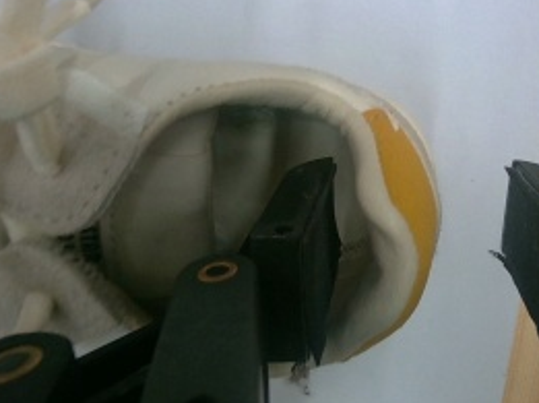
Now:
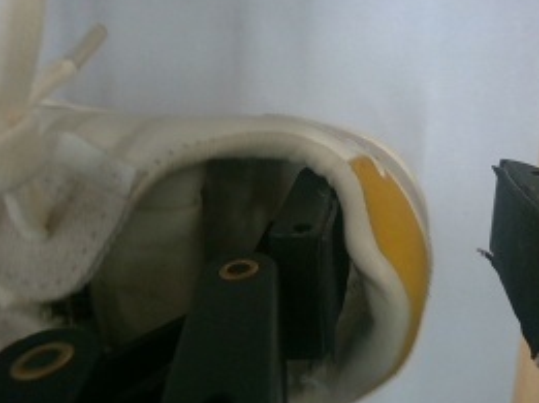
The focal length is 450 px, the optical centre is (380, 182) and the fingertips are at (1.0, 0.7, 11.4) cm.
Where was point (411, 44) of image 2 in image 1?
[427, 3]
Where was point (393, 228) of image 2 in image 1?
[404, 182]
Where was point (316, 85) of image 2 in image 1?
[329, 38]
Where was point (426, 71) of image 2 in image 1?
[441, 31]
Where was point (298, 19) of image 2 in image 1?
out of view
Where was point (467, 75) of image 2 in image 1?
[482, 38]
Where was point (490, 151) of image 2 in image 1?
[501, 117]
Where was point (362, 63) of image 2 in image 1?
[376, 18]
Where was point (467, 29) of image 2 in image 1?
out of view
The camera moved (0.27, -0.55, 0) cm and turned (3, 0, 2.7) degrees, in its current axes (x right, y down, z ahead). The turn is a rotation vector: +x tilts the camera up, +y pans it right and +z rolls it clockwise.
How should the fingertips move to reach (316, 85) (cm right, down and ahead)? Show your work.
Same point in image 1: (329, 38)
Lens distortion: small
Without the rotation = (329, 38) rotated by (-3, 0, -2.7) degrees = (324, 66)
Disparity in y = 66 - 85 = -19 px
Pixels from centre = 66 - 182 = -116 px
Depth = (focal length * move down - pixels from centre * move ahead) / disparity = (450 * (-0.55) - (-116) * 0) / (-19) = (-247.5 - 0) / (-19) = -247.5 / (-19) = 13.0 cm
Right of the camera = (x - centre x) * depth / focal length = (316 - 380) * 13.0 / 450 = -1.8 cm
Down from the camera = (y - centre y) * depth / focal length = (85 - 182) * 13.0 / 450 = -2.8 cm
From the fingertips = (right, down, depth) - fingertips = (-1.8, -2.8, 13.0) - (1.0, 0.7, 11.4) = (-2.8, -3.5, 1.6) cm
Between the fingers? no
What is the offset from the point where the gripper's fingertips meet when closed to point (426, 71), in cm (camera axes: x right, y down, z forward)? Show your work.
Same point in image 1: (441, 31)
Lens distortion: small
Without the rotation = (441, 31) rotated by (-3, 0, -2.7) degrees = (434, 54)
Disparity in y = 54 - 71 = -17 px
Pixels from centre = 54 - 182 = -128 px
Depth = (focal length * move down - pixels from centre * move ahead) / disparity = (450 * (-0.55) - (-128) * 0) / (-17) = (-247.5 - 0) / (-17) = -247.5 / (-17) = 14.6 cm
Right of the camera = (x - centre x) * depth / focal length = (426 - 380) * 14.6 / 450 = 1.5 cm
Down from the camera = (y - centre y) * depth / focal length = (71 - 182) * 14.6 / 450 = -3.6 cm
From the fingertips = (right, down, depth) - fingertips = (1.5, -3.6, 14.6) - (1.0, 0.7, 11.4) = (0.5, -4.3, 3.2) cm
Between the fingers? no
